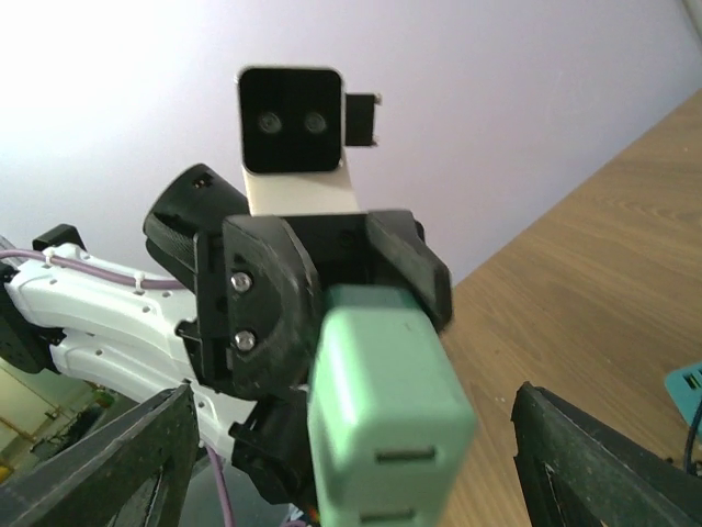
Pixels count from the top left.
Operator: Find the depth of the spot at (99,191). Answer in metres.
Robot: Around 0.611 m.
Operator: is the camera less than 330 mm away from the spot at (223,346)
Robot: yes
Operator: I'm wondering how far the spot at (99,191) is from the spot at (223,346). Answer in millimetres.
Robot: 549 mm or so.
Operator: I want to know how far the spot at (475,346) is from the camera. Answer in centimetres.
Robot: Roughly 50.9 cm.
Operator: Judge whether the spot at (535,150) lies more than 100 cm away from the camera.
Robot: no
